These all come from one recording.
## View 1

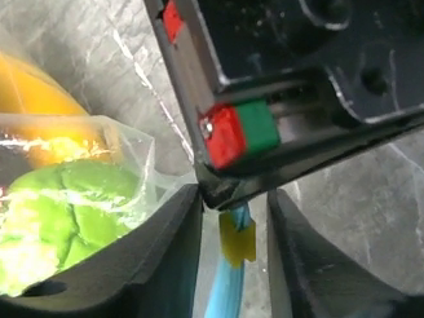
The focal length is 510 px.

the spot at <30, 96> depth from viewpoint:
23.6 cm
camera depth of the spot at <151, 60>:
26.9 cm
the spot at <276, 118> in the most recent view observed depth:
5.4 cm
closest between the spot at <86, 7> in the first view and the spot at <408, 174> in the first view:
the spot at <408, 174> in the first view
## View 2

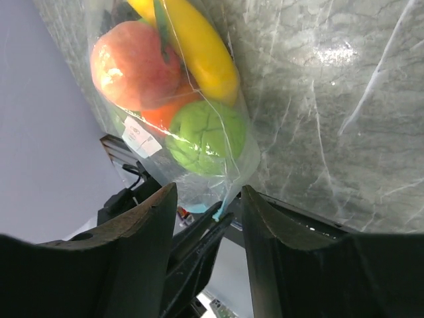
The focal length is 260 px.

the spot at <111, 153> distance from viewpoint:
70.0 cm
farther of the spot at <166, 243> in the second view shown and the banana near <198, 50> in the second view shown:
the banana near <198, 50> in the second view shown
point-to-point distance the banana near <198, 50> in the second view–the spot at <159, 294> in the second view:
16.9 cm
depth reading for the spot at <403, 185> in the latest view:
19.4 cm
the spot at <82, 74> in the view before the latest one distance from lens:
27.9 cm
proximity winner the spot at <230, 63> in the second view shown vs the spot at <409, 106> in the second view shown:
the spot at <409, 106> in the second view shown
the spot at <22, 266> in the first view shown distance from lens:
18.0 cm
